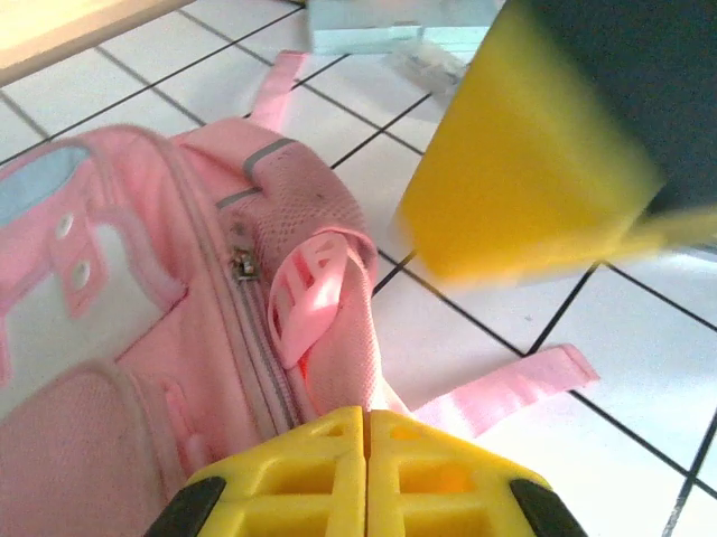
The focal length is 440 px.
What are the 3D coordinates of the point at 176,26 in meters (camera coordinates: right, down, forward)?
(-0.193, -0.262, 0.470)

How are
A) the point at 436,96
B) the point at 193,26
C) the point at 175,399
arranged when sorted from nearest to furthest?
the point at 175,399
the point at 436,96
the point at 193,26

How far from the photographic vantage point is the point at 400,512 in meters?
0.057

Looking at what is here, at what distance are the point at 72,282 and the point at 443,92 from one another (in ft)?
1.115

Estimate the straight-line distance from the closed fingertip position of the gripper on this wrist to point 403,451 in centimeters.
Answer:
2.3

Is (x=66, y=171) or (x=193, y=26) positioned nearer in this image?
(x=66, y=171)

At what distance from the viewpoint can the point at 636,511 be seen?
8.86 inches

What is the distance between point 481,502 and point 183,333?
0.203 m

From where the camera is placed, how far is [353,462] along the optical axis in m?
0.068

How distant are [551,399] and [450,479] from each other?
21.3cm

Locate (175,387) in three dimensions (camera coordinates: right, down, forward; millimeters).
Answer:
(-88, 57, 215)

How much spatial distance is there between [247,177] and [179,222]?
0.046 m

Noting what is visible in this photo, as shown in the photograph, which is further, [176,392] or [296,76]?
[296,76]

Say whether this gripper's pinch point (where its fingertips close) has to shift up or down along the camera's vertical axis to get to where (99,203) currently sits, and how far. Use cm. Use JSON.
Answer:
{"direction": "up", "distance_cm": 7.5}

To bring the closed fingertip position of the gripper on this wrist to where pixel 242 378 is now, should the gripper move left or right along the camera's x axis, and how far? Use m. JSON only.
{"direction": "left", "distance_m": 0.054}

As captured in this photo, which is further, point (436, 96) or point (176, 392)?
point (436, 96)

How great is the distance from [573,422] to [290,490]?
227mm

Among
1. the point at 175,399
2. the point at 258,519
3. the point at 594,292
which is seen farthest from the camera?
the point at 594,292

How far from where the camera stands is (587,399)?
25.7 cm

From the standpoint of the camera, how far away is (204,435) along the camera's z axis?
201mm

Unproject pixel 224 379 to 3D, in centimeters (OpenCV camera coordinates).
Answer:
(-6.1, 5.0, 20.5)

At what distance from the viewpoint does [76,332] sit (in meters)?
0.238

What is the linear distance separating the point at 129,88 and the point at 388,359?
13.83 inches

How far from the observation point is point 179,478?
189mm

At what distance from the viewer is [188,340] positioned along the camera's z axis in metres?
0.227

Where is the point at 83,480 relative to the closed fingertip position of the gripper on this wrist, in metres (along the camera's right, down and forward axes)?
(-0.121, 0.058, 0.098)

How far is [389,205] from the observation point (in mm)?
336
